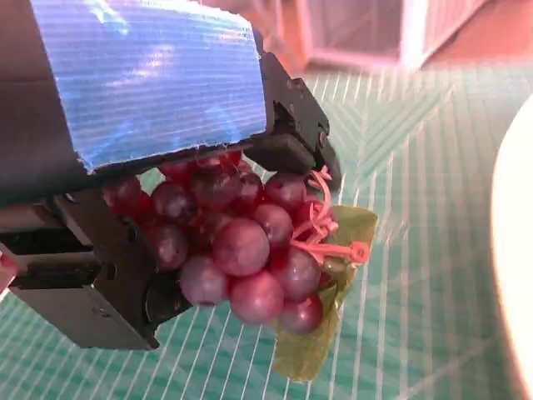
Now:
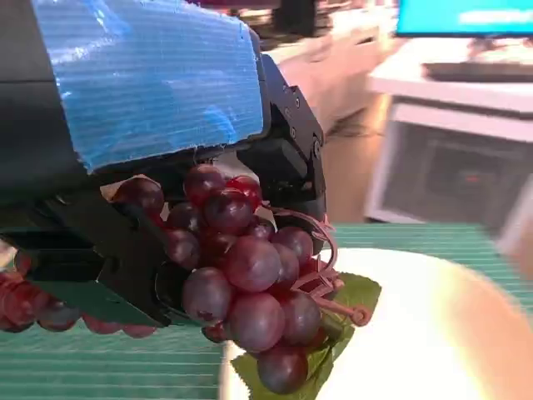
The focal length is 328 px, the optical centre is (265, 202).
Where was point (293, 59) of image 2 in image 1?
out of view
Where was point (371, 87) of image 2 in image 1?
out of view
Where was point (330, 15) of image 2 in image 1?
out of view
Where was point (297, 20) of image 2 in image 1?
out of view
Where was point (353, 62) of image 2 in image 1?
out of view
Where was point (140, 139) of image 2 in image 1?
on the gripper
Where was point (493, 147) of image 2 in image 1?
out of view
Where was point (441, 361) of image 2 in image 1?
out of view
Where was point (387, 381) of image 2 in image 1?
out of view
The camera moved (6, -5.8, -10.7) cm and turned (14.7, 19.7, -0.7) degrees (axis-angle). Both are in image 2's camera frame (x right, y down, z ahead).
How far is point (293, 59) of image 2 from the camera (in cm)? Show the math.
Match in image 1: out of view, so can't triangulate
Depth by eye ~ 159.1 cm
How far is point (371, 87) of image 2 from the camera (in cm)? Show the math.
Match in image 1: out of view, so can't triangulate
Depth by eye ~ 104.1 cm
